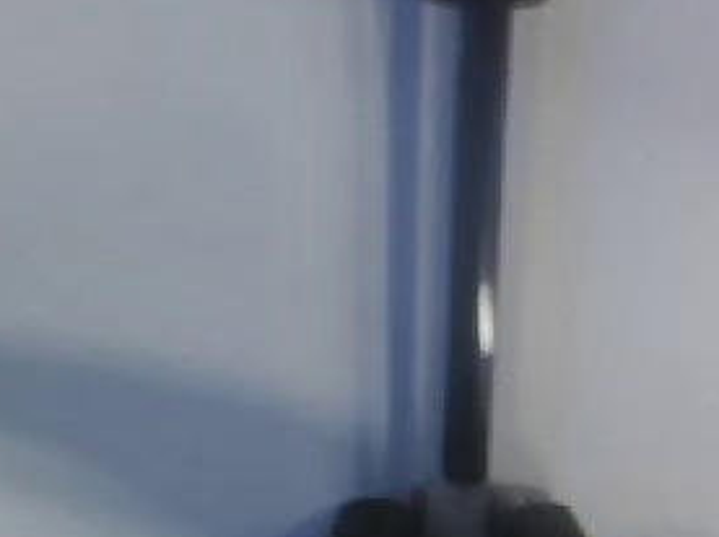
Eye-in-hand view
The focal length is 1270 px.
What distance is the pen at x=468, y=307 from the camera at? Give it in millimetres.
110 mm
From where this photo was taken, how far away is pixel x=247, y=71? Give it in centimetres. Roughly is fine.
10 cm
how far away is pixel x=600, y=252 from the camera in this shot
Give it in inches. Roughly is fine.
4 in
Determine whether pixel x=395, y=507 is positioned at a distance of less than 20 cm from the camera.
yes
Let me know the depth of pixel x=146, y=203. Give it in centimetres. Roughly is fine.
10 cm
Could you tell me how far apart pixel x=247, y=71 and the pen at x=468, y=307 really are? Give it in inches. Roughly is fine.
1 in
